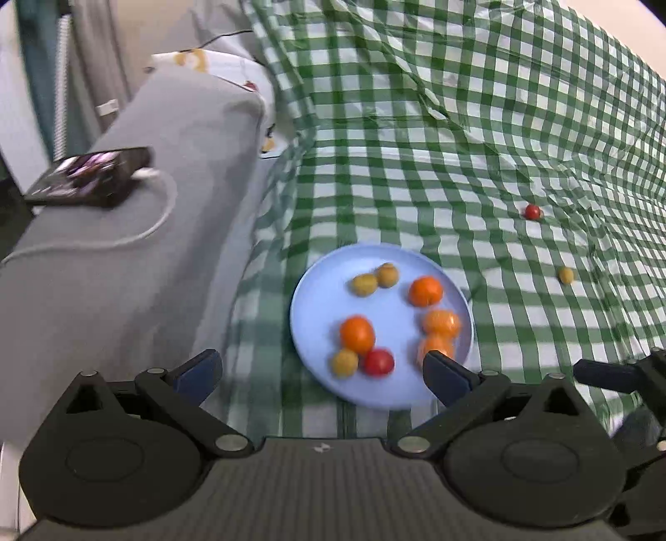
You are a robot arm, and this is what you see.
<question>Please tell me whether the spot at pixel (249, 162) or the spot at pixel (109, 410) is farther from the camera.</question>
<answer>The spot at pixel (249, 162)</answer>
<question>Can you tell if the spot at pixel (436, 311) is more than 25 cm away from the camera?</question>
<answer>Yes</answer>
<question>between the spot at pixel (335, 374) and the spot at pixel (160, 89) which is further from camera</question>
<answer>The spot at pixel (160, 89)</answer>
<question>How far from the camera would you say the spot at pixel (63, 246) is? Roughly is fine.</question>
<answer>Around 18 cm</answer>
